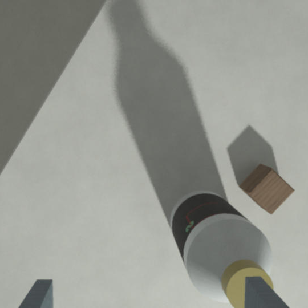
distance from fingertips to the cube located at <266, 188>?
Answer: around 21 centimetres
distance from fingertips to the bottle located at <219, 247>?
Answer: around 10 centimetres
